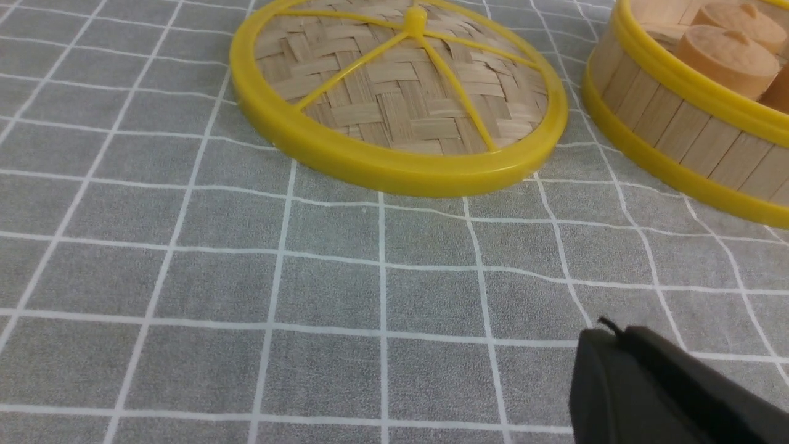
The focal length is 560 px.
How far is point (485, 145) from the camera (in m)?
0.321
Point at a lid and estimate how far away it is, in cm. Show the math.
Position in the image: (396, 71)
Edge pixels: (255, 56), (547, 93)
Apparent span = √((547 − 255)² + (93 − 56)²) = 294 px
Real span ≈ 18.9 cm
Depth = focal length × real span / apparent span = 560 × 18.9 / 294 = 36.0 cm
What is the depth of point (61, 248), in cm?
23.9
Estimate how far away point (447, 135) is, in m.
0.317
